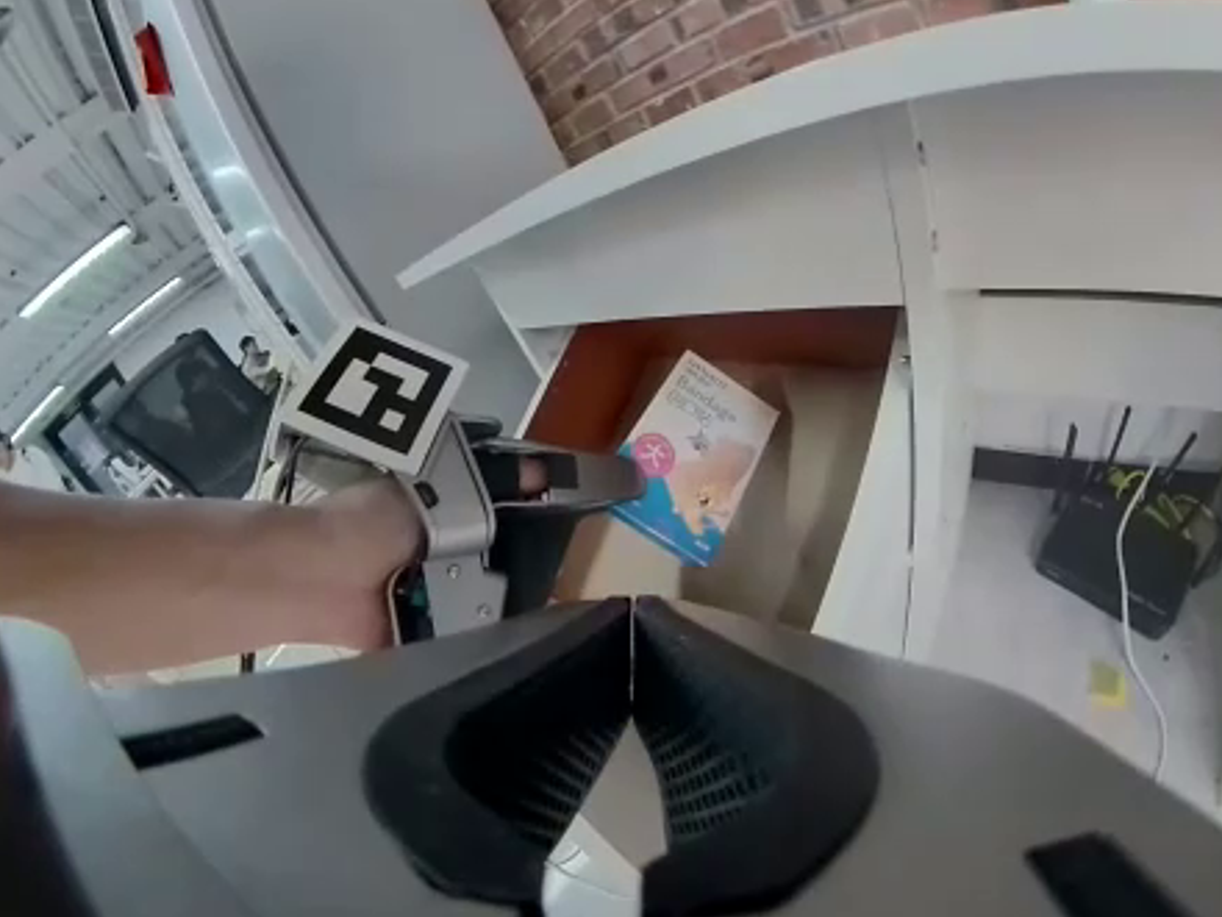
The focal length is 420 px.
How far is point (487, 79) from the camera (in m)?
0.65
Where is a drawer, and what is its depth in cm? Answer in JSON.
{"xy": [817, 365], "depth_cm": 31.7}
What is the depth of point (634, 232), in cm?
20.4
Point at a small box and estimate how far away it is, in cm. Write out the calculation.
Location: (701, 437)
Edges: (638, 424), (742, 492)
Span in pixels = √((742 - 638)² + (492 - 424)²) = 124 px
Actual span ≈ 8.7 cm
Distance = focal length · actual span / span in pixels = 420 · 8.7 / 124 = 29.5 cm
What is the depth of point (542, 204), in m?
0.16
